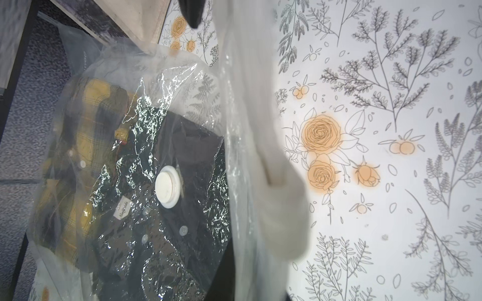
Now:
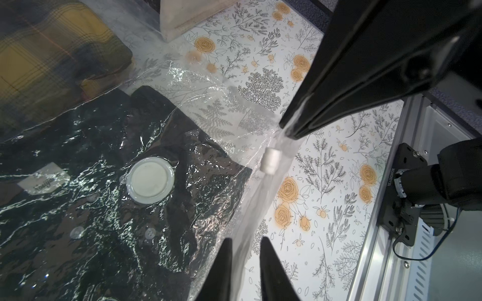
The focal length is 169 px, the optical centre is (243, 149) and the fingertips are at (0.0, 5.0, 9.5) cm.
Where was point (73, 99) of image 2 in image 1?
[116, 148]
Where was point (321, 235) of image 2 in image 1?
[410, 187]
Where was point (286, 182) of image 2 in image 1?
[315, 125]
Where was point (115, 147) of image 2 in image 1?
[144, 172]
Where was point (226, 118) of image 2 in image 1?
[216, 90]
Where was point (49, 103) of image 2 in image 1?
[107, 160]
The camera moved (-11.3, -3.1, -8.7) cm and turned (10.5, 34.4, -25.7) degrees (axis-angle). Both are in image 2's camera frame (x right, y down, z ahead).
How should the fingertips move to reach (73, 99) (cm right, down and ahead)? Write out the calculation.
Same point in image 1: (116, 148)
Lens distortion: small
Corrected for the turn = (116, 148) rotated by (-10.5, -34.4, 25.7) degrees = (-195, 28)
Disparity in x = -195 − 73 = -268 px
Pixels from centre = -195 − 243 = -438 px
Depth = (focal length × move right − pixels from centre × move ahead) / disparity = (169 × (-11.3) − (-438) × (-8.7)) / (-268) = (-1909.7 − 3810.6) / (-268) = -5720.3 / (-268) = 21.3 cm
Right of the camera ≈ -21.4 cm
Down from the camera ≈ -5.9 cm
From the fingertips = (right, down, depth) − fingertips = (-21.4, -5.9, 21.3) − (0.0, 5.0, 9.5) = (-21.4, -10.9, 11.8) cm
If I closed now, would that point be between the fingertips? no
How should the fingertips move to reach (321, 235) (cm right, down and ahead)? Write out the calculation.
Same point in image 1: (410, 187)
Lens distortion: small
Corrected for the turn = (410, 187) rotated by (-10.5, -34.4, 25.7) degrees = (252, 243)
Disparity in x = 252 − 321 = -69 px
Pixels from centre = 252 − 243 = 9 px
Depth = (focal length × move right − pixels from centre × move ahead) / disparity = (169 × (-11.3) − 9 × (-8.7)) / (-69) = (-1909.7 − (-78.3)) / (-69) = -1831.4 / (-69) = 26.5 cm
Right of the camera ≈ 12.2 cm
Down from the camera ≈ 12.7 cm
From the fingertips = (right, down, depth) − fingertips = (12.2, 12.7, 26.5) − (0.0, 5.0, 9.5) = (12.2, 7.7, 17.0) cm
If I closed now, would that point be between the fingertips? no
